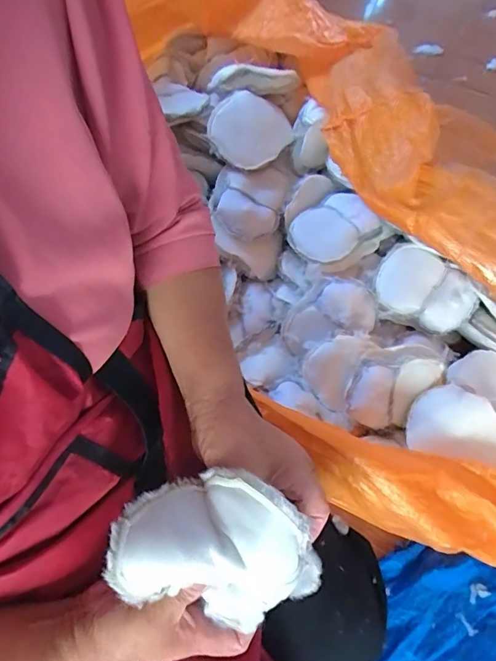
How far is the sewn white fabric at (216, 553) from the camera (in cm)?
31.0
